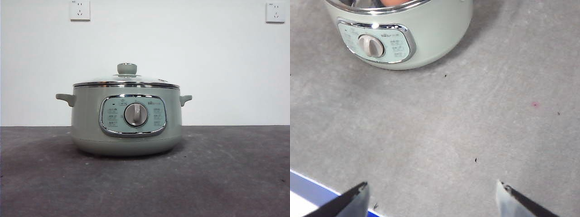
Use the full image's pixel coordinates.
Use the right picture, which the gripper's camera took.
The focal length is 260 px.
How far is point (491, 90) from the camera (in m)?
0.43
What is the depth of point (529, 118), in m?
0.41
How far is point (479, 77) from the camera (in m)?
0.45
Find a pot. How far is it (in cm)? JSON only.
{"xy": [433, 32], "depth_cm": 39.1}
